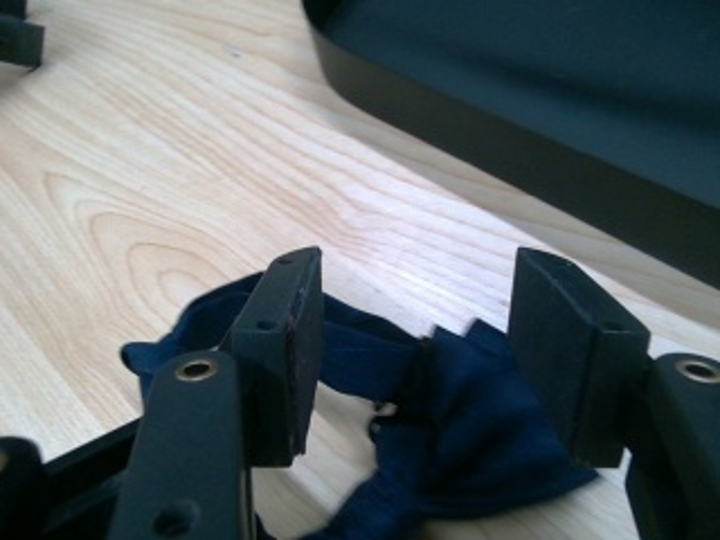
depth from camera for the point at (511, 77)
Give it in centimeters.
The depth is 20.0 cm.
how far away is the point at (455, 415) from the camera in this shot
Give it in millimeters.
107 mm or so.
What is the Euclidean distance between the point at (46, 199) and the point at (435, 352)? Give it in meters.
Just about 0.193 m.
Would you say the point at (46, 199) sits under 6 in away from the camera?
No.
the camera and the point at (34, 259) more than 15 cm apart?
Yes.
